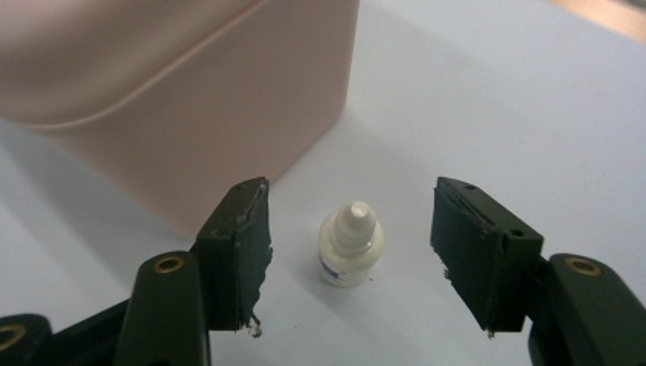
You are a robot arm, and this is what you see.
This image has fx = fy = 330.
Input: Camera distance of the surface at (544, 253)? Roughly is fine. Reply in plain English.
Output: About 20 centimeters.
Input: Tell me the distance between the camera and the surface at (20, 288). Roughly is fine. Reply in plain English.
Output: The camera is 19 centimeters from the surface at (20, 288).
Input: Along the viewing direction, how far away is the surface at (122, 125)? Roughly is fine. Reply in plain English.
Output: About 10 centimeters from the camera.
